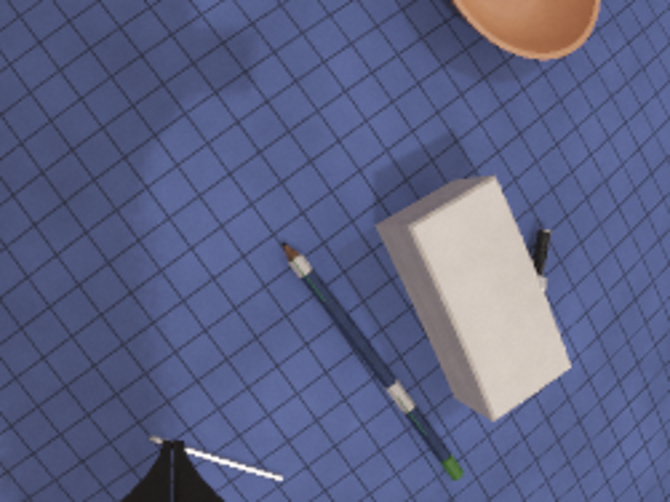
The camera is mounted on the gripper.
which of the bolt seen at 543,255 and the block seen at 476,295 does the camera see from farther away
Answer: the bolt
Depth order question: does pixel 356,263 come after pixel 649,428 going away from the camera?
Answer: nope
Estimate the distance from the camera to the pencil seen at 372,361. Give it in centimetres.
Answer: 28.7 cm
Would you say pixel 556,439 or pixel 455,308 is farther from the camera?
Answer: pixel 556,439
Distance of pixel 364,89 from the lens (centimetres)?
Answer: 28.7 cm
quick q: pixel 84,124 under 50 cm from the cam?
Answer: yep
